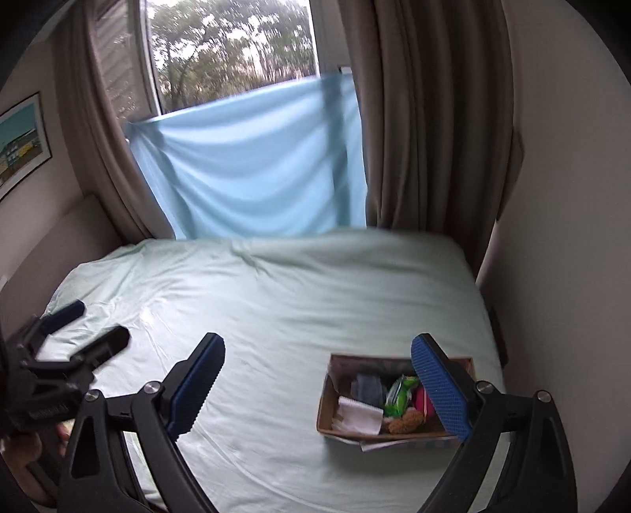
Query: Estimate depth: the spot at (220, 132). In centimeters, please.
Result: It's about 89.8 centimetres away.
Query: Find the depth of the spot at (282, 107). In centimeters, please.
Result: Around 80.9 centimetres.
Query: What's the distance to the spot at (238, 339) from the camera position? In centimeters, please.
Result: The spot at (238, 339) sits about 64.9 centimetres away.
Query: depth of the spot at (300, 209)
In centimeters, please.
Result: 112.9 centimetres or so.
